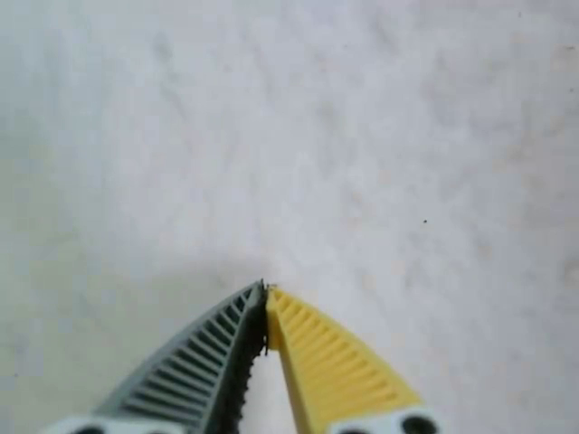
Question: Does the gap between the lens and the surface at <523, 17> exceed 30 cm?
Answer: no

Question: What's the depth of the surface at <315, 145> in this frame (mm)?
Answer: 151 mm

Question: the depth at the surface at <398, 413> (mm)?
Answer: 77 mm

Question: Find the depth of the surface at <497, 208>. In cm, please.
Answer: 14.6 cm

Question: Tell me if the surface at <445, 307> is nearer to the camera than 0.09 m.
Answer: no

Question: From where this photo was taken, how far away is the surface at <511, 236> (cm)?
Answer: 14.4 cm

